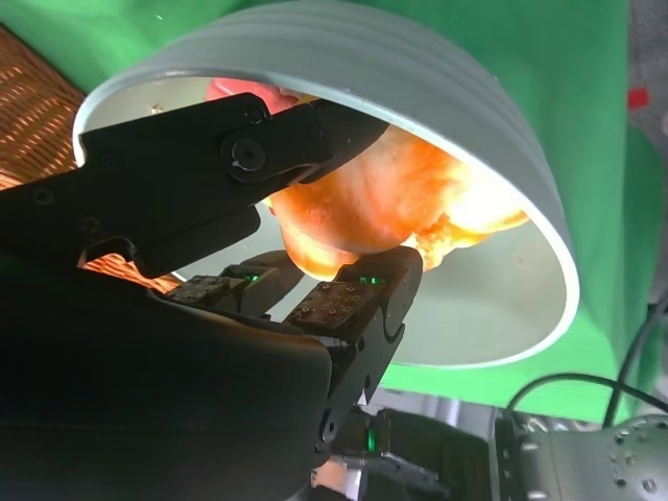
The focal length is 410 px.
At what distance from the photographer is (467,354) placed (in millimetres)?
212

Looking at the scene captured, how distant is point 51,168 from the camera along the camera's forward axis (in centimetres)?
23.2

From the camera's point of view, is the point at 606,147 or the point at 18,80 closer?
the point at 606,147

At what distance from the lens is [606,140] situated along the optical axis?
7.38 inches

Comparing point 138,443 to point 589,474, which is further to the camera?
point 589,474

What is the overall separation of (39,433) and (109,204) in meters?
0.04

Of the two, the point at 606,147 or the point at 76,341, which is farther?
the point at 606,147

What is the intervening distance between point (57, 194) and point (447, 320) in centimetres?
20.5

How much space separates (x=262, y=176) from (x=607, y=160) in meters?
0.19

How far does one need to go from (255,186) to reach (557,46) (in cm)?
14.3

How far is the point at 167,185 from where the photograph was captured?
0.07 metres

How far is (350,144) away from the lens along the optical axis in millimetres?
94

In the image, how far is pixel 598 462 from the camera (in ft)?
0.58

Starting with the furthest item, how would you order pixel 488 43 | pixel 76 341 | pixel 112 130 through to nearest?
pixel 488 43, pixel 112 130, pixel 76 341

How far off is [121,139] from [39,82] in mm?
247

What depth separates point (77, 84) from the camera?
0.838ft

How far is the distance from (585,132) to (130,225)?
0.657 ft

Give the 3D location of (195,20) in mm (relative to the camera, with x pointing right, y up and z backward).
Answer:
(-67, 108, -189)

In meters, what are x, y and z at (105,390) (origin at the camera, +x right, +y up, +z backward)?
(-0.027, -0.017, -0.047)

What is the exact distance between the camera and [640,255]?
9.76 inches

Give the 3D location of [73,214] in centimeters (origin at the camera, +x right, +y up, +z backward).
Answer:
(-4.2, 0.6, -6.3)

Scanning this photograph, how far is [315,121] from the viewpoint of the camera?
0.09 metres

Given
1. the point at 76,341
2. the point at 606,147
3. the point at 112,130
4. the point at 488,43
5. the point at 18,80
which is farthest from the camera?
the point at 18,80
